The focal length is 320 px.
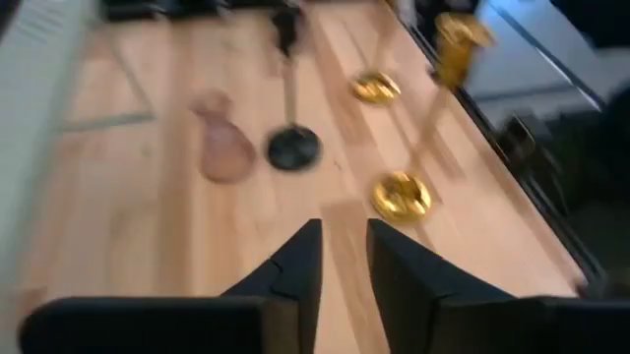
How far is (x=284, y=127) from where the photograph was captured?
41.9 centimetres

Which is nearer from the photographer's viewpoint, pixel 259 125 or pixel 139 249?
pixel 139 249

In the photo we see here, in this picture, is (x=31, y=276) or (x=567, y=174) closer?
(x=31, y=276)

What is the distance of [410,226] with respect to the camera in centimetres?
34.1

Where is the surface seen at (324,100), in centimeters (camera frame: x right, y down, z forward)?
(1.0, -11.3, 45.5)

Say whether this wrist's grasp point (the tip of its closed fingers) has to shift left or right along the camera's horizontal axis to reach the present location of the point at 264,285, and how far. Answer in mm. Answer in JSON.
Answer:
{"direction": "left", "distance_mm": 20}

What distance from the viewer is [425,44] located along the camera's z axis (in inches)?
21.18

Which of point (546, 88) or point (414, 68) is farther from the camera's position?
point (546, 88)

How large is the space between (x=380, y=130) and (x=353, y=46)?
19.6cm

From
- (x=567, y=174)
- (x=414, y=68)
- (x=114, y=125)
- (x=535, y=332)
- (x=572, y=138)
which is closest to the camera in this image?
(x=535, y=332)

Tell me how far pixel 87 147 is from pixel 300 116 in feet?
0.904

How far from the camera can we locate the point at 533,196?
14.28 inches

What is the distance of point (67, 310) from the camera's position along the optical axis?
35 millimetres

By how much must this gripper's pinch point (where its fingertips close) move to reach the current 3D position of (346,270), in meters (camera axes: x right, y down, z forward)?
(0.019, 0.070, 0.203)

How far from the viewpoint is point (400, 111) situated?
44.4 cm

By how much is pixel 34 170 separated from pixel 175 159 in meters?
0.198

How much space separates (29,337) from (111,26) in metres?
0.692

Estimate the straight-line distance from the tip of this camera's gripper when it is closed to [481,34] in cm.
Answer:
17.6

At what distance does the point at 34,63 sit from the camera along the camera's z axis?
0.244 metres

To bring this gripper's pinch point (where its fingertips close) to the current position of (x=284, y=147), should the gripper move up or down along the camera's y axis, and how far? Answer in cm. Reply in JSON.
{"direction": "up", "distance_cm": 5.9}

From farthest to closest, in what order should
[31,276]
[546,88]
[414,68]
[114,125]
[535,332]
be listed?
[546,88], [414,68], [114,125], [31,276], [535,332]

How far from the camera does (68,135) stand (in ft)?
1.352

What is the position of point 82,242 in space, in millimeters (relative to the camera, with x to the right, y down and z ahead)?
(-243, 64, 326)

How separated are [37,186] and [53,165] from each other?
243mm

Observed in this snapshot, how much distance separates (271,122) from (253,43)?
192mm

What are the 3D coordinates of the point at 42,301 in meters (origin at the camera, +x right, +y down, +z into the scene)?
(-0.255, 0.113, 0.293)

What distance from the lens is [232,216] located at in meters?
0.346
